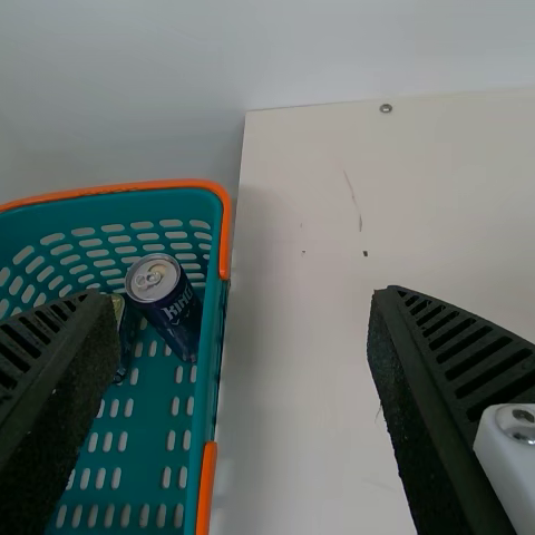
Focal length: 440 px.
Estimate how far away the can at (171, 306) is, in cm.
43.2
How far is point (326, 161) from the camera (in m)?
0.480
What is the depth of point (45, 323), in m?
0.100
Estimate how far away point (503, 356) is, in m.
0.086
